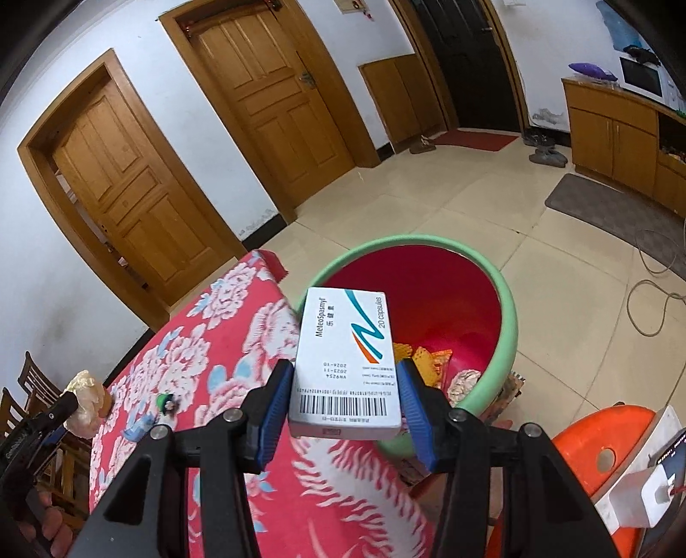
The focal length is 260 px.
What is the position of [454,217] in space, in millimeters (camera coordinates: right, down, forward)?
(538, -393, 1161)

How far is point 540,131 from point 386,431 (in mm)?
2403

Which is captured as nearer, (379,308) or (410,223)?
(379,308)

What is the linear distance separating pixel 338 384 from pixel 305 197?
2201 millimetres

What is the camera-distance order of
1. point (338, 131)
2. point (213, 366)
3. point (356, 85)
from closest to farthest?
1. point (213, 366)
2. point (356, 85)
3. point (338, 131)

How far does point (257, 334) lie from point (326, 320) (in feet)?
0.576

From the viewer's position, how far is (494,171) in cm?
131.0

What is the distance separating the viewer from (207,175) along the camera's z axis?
4.673ft

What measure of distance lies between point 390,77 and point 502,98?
99.7cm

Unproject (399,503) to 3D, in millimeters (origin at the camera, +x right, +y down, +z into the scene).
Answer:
(33, 123, 120)

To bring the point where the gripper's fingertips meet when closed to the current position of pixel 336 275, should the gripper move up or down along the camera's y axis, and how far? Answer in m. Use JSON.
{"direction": "up", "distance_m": 0.065}

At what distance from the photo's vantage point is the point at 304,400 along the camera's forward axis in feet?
0.322

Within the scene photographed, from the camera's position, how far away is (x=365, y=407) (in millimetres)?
97

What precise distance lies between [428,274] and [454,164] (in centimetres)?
166.5

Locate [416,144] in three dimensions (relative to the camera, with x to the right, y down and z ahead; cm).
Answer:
(63.0, -133.4, 193.6)

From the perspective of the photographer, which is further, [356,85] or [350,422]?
[356,85]

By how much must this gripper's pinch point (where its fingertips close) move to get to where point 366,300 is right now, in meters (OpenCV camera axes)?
(0.012, -0.035, 0.024)

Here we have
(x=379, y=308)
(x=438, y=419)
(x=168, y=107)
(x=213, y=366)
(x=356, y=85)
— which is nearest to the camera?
(x=438, y=419)

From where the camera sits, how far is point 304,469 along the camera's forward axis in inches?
6.27

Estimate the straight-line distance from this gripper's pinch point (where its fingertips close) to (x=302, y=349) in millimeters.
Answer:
26

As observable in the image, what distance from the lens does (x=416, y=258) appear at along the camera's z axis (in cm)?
30.9

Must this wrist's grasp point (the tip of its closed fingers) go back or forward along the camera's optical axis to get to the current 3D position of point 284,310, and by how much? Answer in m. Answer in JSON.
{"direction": "forward", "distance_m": 0.163}

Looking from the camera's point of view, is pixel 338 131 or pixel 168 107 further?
pixel 338 131

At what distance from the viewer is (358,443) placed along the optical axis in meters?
0.159

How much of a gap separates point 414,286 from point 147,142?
2006 millimetres

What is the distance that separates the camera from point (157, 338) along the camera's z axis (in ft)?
1.355

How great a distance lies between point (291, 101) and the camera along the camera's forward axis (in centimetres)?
164.3
